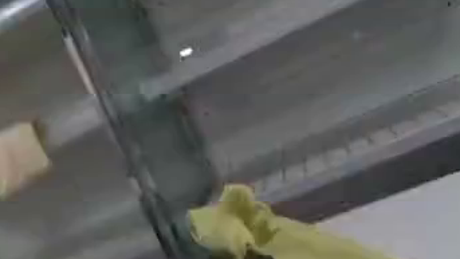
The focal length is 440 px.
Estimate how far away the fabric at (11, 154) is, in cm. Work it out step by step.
True size ≈ 15.5 cm
Edges: (1, 133), (27, 184)
Apparent size = √((27 − 1)² + (184 − 133)²) = 57 px
Distance from the camera = focal length × true size ÷ apparent size = 440 × 15.5 ÷ 57 = 119.6 cm
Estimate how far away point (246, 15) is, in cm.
139.3
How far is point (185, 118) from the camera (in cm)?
143.9
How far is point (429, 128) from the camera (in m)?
1.013
